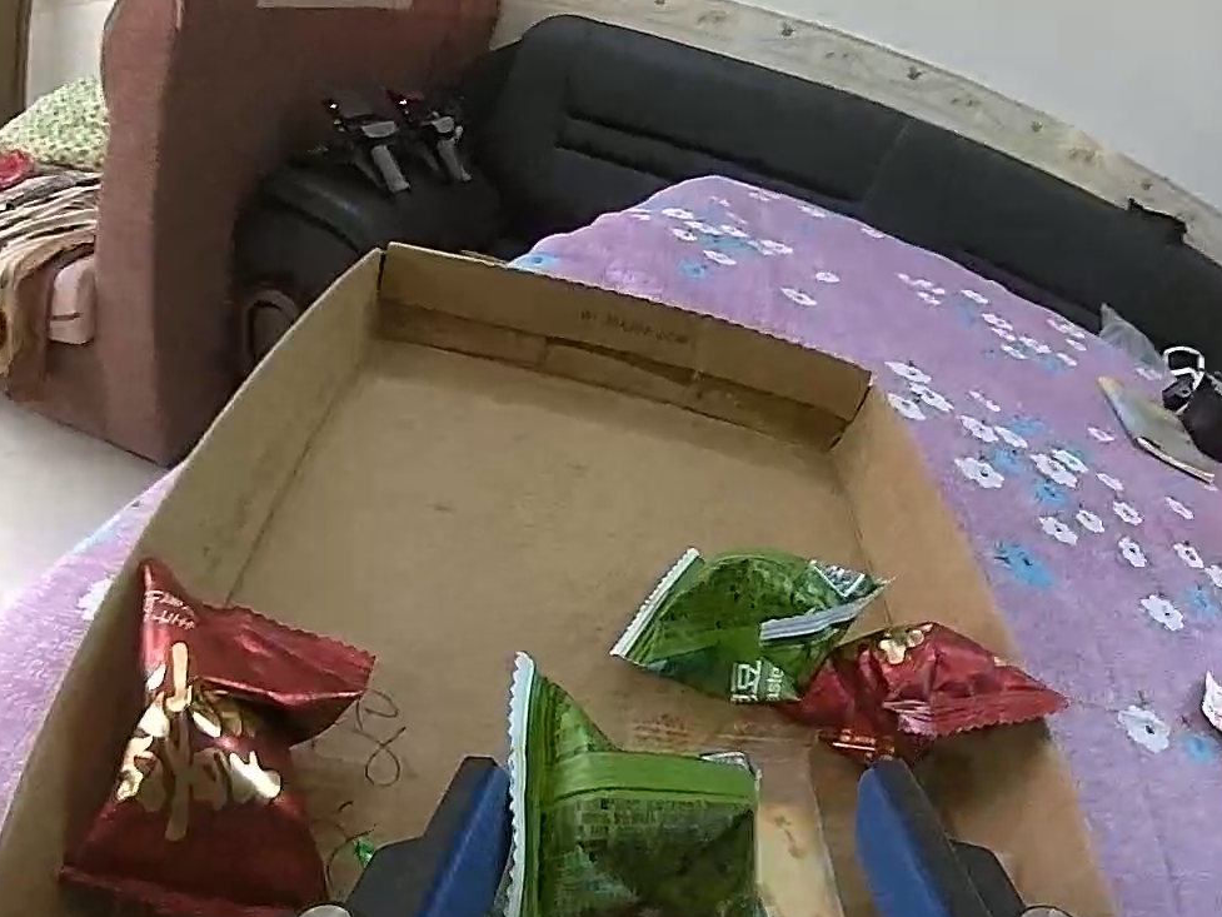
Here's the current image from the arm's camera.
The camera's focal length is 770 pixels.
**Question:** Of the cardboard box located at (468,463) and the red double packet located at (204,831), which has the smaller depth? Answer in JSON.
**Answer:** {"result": "red double packet"}

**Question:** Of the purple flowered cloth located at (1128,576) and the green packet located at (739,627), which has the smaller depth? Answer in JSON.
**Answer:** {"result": "green packet"}

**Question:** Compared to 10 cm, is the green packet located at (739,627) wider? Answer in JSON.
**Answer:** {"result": false}

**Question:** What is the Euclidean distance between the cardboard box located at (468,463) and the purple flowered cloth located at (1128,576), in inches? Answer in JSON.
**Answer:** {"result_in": 12}

